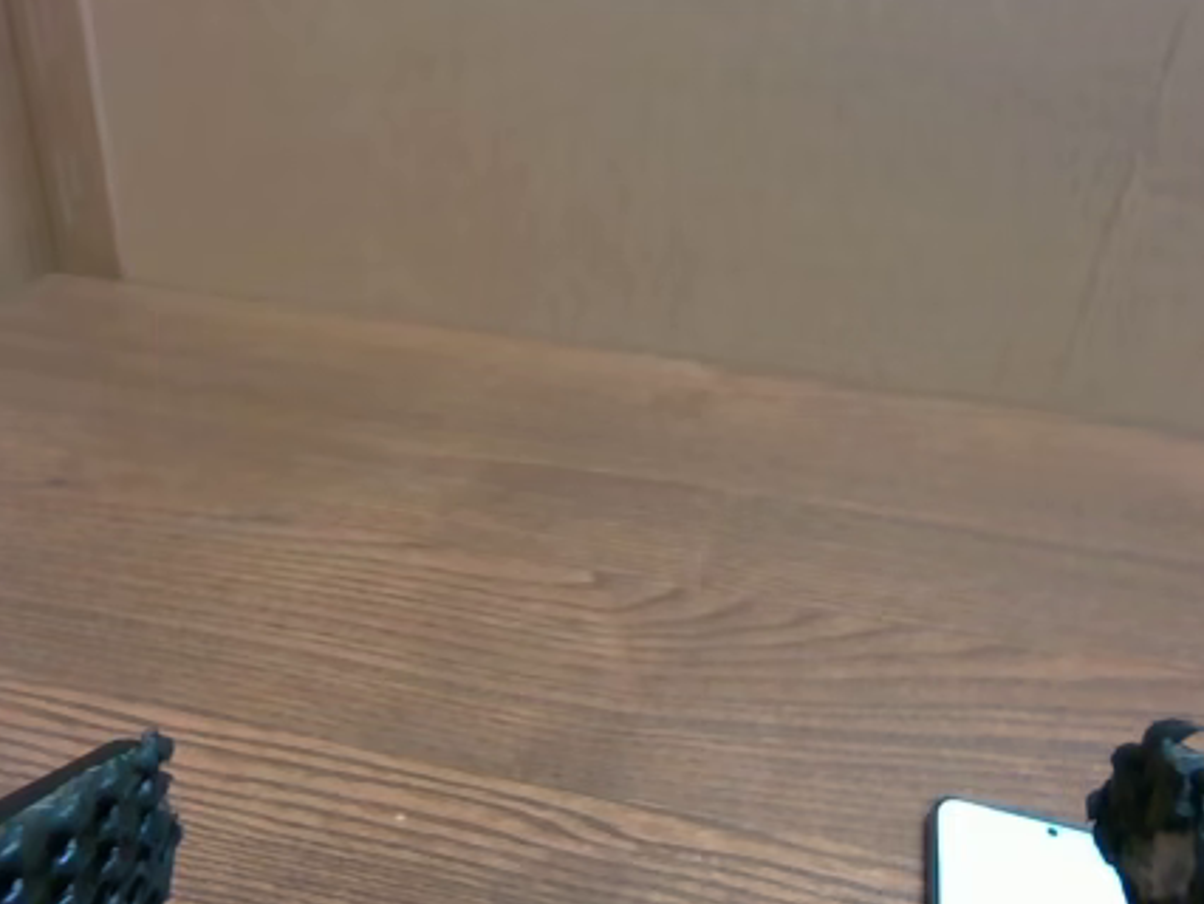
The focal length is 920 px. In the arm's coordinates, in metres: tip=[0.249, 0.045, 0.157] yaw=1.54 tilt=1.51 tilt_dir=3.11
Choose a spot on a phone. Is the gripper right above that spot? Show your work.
Phone: at (1027, 899)
Spot straight below the gripper: below the image
Gap right in the image ≈ 0.143 m
Gap up in the image ≈ 0.111 m
Image right, in the arm's axes = (cos(yaw), sin(yaw)) = (cos(1.54), sin(1.54)) = (0.031, 1.000)
Image up, in the arm's axes = (-sin(yaw), cos(yaw)) = (-1.000, 0.031)
Move = gap right * image right + gap up * image up = 0.143 * (0.031, 1.000) + 0.111 * (-1.000, 0.031) = (-0.107, 0.146) m
Goal = tip + move = (0.249, 0.045) + (-0.107, 0.146) = (0.142, 0.191) m
Distance to move = sqrt((-0.107)^2 + 0.146^2) = 0.181 m
Lined up (within 0.02 m)? 0.181 >= 0.02, so no
